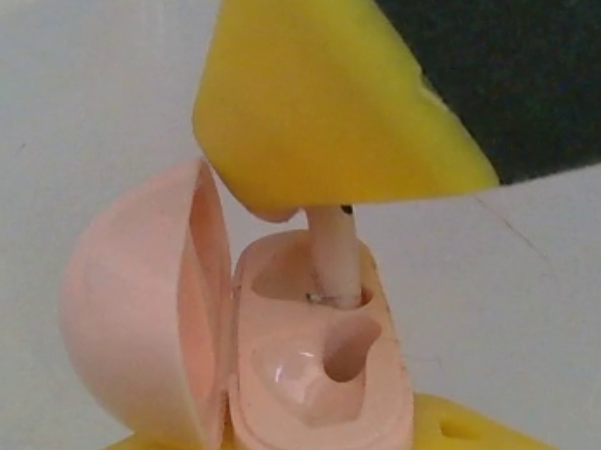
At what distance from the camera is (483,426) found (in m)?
0.078

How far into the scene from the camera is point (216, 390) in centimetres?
7.6

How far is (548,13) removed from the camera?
0.054 metres

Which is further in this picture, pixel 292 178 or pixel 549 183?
pixel 549 183

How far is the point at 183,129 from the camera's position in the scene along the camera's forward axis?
35.4 centimetres

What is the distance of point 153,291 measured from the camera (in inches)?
2.67

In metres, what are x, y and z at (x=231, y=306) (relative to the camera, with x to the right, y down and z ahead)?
(-0.009, 0.010, 0.090)

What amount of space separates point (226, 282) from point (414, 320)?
19.7 centimetres

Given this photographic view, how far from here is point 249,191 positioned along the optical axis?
85 millimetres

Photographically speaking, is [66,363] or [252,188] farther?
[66,363]

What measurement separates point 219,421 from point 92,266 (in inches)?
0.84

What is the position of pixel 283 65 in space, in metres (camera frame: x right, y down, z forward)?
(-0.002, -0.016, 0.067)

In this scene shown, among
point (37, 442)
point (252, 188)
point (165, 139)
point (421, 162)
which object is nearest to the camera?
point (421, 162)

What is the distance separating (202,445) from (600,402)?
22.8cm

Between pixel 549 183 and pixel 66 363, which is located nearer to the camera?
pixel 66 363

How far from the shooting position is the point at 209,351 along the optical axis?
7.8 centimetres

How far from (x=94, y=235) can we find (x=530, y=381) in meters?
0.225

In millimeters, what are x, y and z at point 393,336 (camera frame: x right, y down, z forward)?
(11, 14, 84)

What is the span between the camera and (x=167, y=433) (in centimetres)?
7.1

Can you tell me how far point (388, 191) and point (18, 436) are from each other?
20.6 cm

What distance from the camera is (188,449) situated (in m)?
0.073

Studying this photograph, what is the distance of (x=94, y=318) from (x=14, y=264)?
23.3 cm

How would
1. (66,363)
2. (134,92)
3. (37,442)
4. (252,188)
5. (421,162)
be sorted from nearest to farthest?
(421,162) → (252,188) → (37,442) → (66,363) → (134,92)
